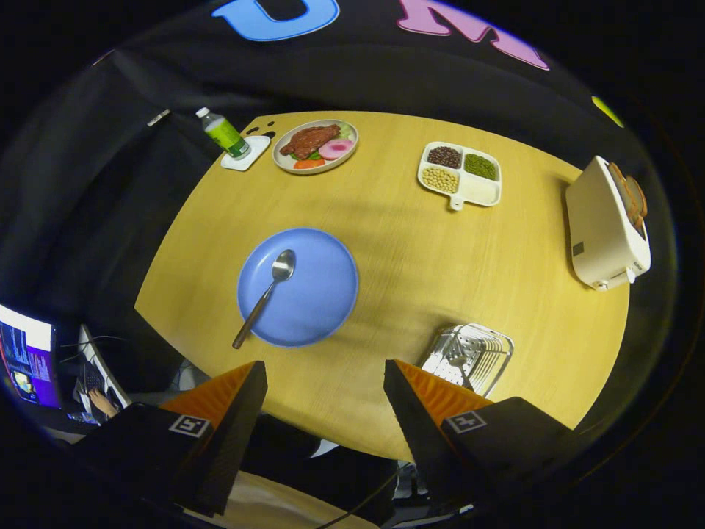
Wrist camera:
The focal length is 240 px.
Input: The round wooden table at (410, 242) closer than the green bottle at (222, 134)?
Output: yes
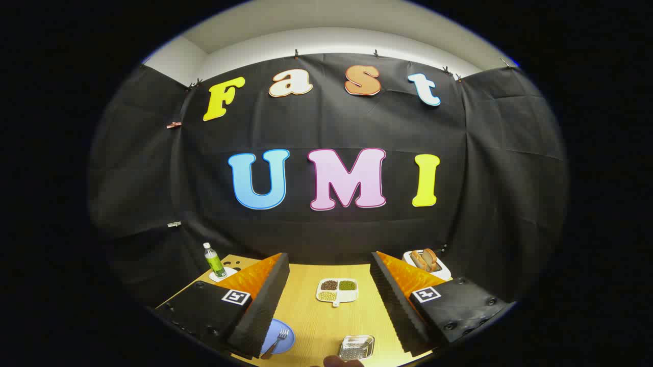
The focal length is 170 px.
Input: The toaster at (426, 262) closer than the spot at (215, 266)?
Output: yes
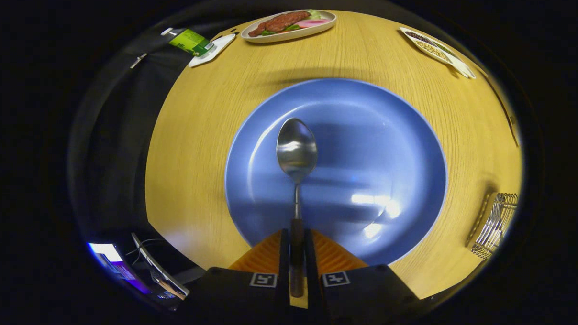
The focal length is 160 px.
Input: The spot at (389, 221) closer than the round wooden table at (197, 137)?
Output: yes
